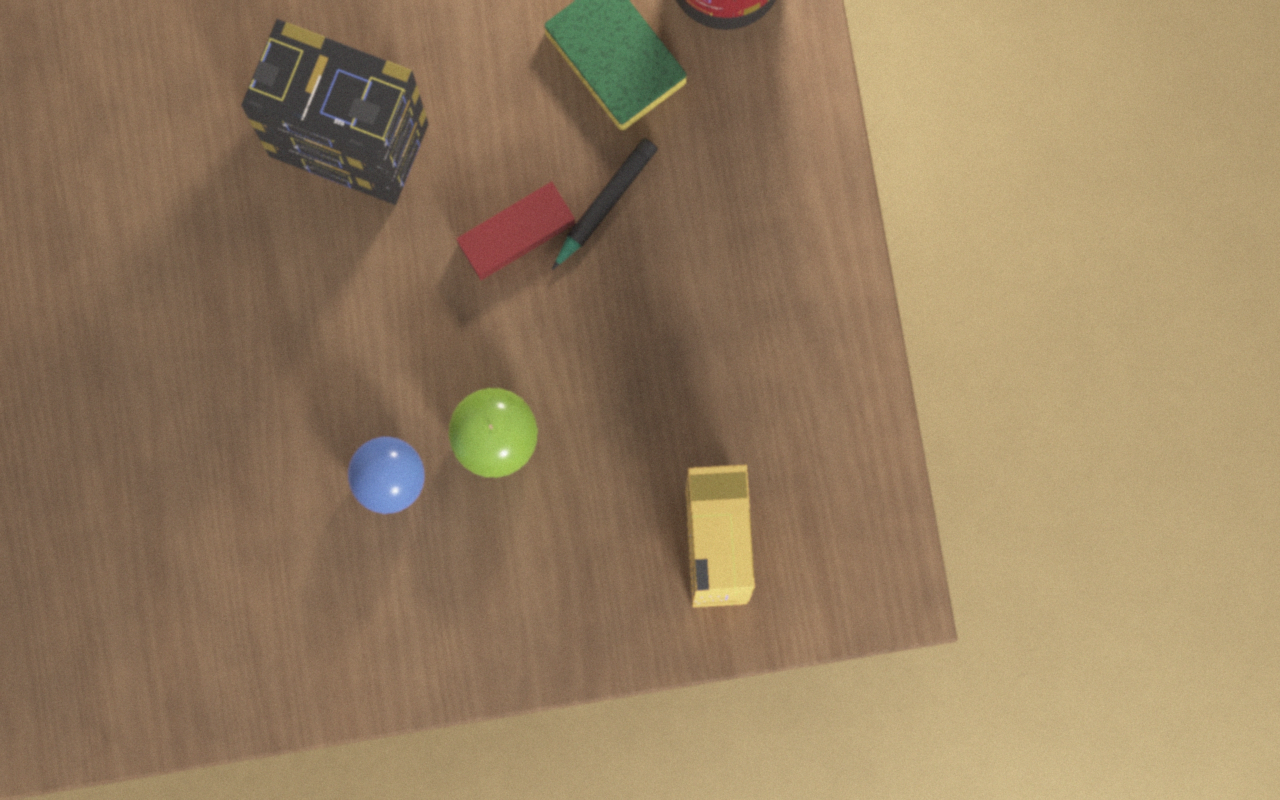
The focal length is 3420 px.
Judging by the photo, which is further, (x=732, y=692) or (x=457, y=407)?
(x=732, y=692)

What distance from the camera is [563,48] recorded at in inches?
101.79

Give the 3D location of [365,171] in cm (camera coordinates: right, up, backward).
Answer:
(-20.0, 16.7, -249.4)

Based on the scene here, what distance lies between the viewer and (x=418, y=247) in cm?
259.3

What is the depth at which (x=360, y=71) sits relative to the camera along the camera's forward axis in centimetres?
242.1

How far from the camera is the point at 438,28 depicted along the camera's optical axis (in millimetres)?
2615

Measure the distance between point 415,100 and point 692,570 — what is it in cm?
39.7

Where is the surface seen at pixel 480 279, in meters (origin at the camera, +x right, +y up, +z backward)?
(-0.121, 0.091, -2.584)

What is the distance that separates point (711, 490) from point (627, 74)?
364 millimetres

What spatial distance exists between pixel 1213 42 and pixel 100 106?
4.118 feet

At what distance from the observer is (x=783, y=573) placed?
256.1 centimetres

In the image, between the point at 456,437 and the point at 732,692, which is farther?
the point at 732,692

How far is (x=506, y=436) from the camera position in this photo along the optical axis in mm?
2515

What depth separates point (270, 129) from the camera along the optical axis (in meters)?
2.473

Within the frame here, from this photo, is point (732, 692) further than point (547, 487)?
Yes

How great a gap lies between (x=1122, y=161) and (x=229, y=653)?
1.205m

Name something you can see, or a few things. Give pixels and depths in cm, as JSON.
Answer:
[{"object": "marker", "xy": [607, 199], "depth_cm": 258.3}, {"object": "ball", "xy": [386, 475], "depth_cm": 251.4}]

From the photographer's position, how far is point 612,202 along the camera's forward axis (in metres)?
2.585
